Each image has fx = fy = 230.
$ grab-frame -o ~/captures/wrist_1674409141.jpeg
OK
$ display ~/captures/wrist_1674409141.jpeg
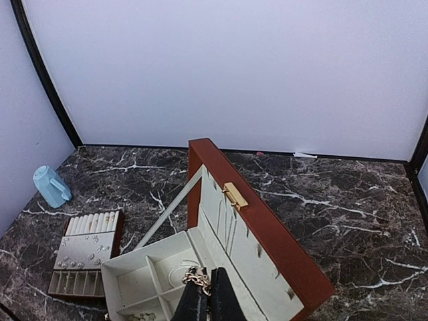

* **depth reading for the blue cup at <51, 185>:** 53 cm.
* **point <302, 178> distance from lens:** 49 cm.
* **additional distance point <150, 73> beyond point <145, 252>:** 21 cm.
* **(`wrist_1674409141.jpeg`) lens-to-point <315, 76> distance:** 44 cm.
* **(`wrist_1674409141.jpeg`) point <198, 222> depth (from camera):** 36 cm.
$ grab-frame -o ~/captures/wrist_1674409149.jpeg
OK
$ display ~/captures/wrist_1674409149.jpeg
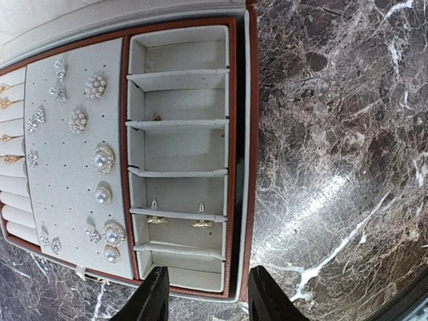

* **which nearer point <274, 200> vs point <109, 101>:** Point <109, 101>.
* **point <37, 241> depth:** 14 cm.
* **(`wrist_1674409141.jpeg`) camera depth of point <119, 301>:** 31 cm.
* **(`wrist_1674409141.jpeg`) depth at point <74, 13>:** 49 cm.
